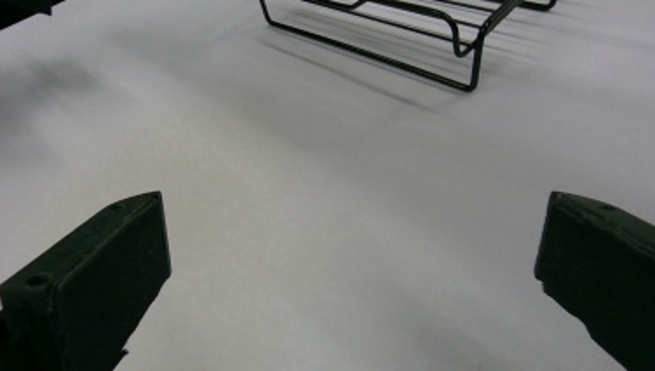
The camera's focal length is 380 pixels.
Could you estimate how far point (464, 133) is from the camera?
about 21.3 centimeters
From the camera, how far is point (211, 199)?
about 21.3 centimeters
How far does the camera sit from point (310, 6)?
about 34.4 centimeters
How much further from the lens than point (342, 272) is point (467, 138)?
about 3.8 centimeters
